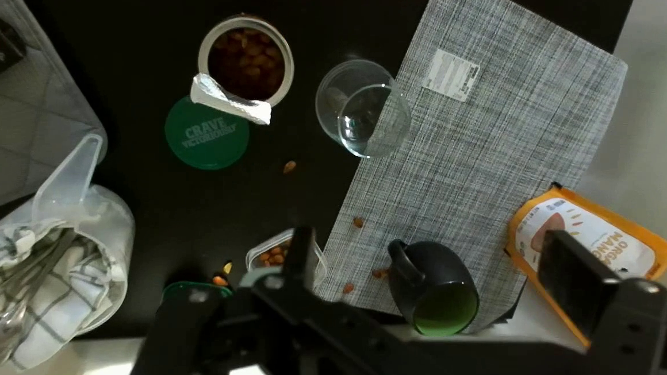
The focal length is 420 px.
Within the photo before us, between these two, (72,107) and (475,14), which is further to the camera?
(475,14)

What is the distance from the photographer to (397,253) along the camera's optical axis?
499 mm

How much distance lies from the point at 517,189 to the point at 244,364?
0.539 meters

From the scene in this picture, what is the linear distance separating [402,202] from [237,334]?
1.493 ft

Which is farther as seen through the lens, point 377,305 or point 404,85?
point 377,305

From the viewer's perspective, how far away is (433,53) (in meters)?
0.477

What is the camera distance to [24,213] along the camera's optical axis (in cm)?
38.2

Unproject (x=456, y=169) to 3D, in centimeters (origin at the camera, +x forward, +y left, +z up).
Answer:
(54.5, -16.0, 2.3)

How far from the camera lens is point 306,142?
49.6cm

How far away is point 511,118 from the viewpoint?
0.528 meters

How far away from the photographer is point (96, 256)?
0.420m

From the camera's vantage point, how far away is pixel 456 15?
1.523 feet

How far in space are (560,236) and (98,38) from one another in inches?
17.32

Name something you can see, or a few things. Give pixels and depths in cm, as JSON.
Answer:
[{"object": "grey mat", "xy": [464, 161], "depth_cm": 54.2}, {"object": "checked cloth", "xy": [83, 298], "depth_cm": 40.9}]

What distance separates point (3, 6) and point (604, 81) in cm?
65.0

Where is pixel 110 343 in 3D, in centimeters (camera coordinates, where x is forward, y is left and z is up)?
(56.7, 29.6, -20.8)

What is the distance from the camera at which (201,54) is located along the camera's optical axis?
1.254 feet
